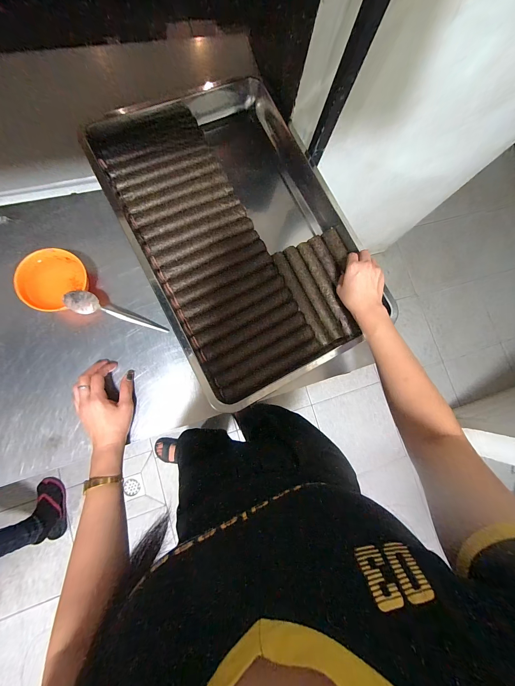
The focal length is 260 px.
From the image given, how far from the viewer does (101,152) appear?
47.0cm

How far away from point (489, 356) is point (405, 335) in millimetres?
454

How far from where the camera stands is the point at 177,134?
0.506 metres

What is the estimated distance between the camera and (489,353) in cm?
144.3

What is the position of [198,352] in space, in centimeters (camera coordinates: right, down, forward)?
(-10.3, 1.7, 45.2)

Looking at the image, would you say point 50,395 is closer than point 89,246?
Yes

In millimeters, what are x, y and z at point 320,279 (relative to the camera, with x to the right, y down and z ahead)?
(124, -125, 505)

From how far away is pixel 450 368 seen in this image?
1428 mm

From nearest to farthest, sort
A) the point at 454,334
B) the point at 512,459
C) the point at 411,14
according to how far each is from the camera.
the point at 411,14
the point at 512,459
the point at 454,334

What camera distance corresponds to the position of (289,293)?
1.611 feet

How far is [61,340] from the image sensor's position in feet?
1.516

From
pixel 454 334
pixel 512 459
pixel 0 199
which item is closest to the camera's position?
pixel 0 199

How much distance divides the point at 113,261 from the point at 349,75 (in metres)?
0.508

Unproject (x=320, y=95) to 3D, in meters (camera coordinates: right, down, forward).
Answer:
(0.116, -0.455, 0.471)

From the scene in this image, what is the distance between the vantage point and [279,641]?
0.140m

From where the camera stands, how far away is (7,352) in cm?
45.5

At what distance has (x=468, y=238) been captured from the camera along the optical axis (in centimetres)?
149.4

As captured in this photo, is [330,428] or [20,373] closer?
[20,373]

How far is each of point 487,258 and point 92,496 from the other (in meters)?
2.150

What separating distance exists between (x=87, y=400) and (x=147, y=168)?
0.435 meters

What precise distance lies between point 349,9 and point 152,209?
417mm

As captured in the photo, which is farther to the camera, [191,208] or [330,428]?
[330,428]

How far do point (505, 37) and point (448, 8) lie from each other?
0.648ft
